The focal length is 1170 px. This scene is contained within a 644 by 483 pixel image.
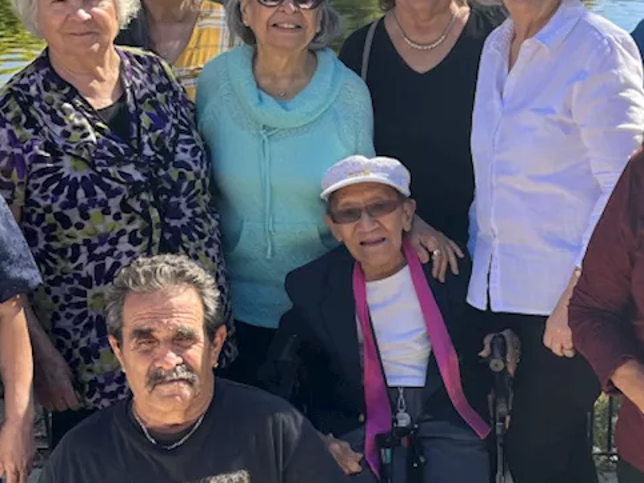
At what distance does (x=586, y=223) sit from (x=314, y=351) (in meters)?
0.83

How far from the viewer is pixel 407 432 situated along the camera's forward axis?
10.0 feet

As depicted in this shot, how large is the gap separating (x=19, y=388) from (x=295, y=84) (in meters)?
1.06

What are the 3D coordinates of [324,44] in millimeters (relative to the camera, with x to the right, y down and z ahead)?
(13, -534, 3266)

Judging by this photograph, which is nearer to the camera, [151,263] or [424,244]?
[151,263]

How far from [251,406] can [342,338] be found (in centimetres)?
58

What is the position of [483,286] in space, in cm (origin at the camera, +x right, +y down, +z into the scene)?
(41, 11, 299)

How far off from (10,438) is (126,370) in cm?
42

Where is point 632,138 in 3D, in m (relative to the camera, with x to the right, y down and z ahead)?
(0.74, -0.25, 2.75)

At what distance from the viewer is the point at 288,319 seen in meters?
3.15

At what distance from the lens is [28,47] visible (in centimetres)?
1279

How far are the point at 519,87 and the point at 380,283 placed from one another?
2.07 feet

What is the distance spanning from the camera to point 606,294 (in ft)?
7.80

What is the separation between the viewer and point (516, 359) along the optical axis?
2.94m

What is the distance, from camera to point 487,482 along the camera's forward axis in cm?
301

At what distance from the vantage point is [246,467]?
8.32 ft

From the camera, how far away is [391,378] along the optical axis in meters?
3.11

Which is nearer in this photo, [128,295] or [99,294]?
[128,295]

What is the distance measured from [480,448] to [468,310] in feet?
1.21

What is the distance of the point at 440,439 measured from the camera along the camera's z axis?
305cm

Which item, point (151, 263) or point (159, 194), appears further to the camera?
point (159, 194)
